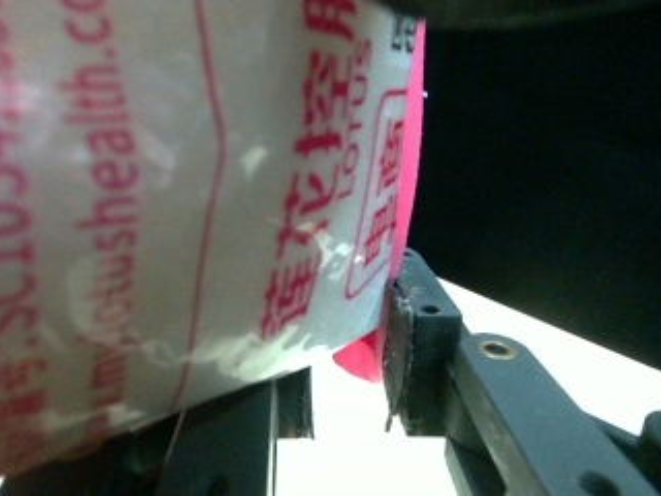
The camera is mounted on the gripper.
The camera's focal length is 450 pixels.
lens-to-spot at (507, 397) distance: 64 millimetres.
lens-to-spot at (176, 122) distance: 45 millimetres.
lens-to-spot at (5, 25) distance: 36 millimetres.
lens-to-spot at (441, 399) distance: 82 millimetres.
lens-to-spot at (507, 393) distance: 65 millimetres.
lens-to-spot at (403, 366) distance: 80 millimetres.
